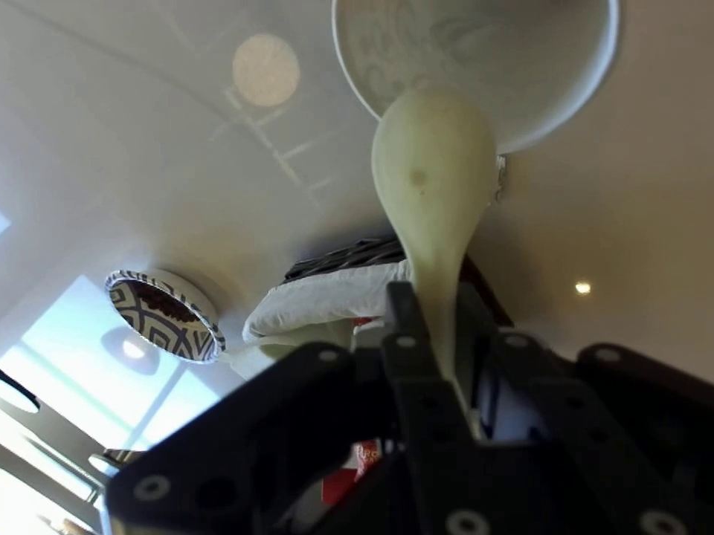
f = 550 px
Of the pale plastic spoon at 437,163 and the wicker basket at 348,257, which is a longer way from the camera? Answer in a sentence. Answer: The wicker basket is the more distant one.
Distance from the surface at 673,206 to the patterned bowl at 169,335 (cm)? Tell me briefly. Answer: Best guess: 52.4 centimeters.
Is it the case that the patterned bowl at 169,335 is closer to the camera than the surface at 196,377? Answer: Yep.
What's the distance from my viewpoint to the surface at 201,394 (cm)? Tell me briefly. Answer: About 79.4 centimeters.
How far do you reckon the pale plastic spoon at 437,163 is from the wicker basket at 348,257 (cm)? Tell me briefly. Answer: roughly 25.0 centimeters
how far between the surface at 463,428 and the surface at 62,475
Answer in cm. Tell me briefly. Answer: Best guess: 382.0 centimeters.
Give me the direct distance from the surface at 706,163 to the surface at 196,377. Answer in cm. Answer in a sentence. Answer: My estimate is 64.8 centimeters.
